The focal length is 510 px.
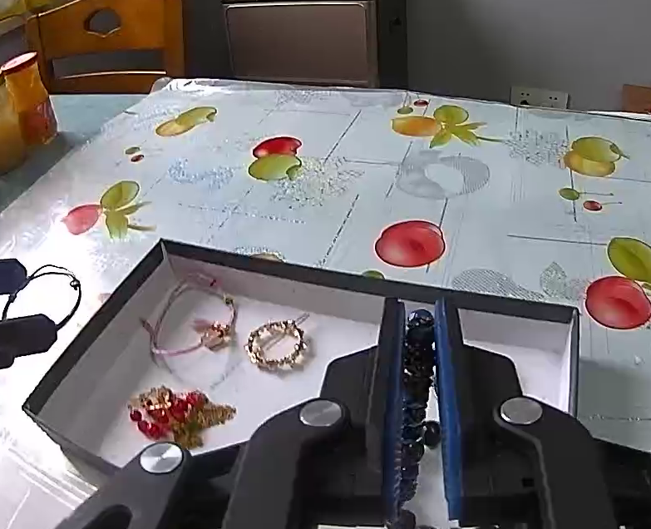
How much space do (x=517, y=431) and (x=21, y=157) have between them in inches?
27.96

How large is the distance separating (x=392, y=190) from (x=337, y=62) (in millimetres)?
761

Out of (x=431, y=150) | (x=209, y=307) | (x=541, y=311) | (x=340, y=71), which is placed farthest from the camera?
(x=340, y=71)

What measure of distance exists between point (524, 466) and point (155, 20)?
2.852ft

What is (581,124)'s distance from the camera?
1.694 ft

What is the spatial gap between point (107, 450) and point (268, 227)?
23.2 centimetres

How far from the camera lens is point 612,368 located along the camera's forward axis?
0.280 m

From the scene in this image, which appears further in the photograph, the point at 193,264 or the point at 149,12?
the point at 149,12

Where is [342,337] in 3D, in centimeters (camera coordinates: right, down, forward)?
(1.0, 4.7, 33.2)

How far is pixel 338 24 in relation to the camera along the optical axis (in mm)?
1046

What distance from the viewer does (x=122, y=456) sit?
27.9 cm

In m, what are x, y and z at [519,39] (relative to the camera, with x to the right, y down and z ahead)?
(0.522, -0.614, 1.232)

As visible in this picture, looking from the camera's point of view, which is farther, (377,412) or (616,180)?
(616,180)

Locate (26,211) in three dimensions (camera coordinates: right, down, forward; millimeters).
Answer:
(-341, -45, 505)

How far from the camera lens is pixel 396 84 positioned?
1.310 metres

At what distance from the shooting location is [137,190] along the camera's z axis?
1.679ft

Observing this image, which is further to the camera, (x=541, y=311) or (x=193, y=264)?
(x=193, y=264)

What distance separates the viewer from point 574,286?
0.339 metres

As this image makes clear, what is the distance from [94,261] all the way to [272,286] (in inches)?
7.39

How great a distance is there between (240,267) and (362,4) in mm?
865

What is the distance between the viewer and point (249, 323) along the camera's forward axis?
13.83 inches

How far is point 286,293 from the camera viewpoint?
35.0 cm

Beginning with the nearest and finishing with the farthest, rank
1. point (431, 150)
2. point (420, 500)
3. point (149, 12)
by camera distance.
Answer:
point (420, 500), point (431, 150), point (149, 12)
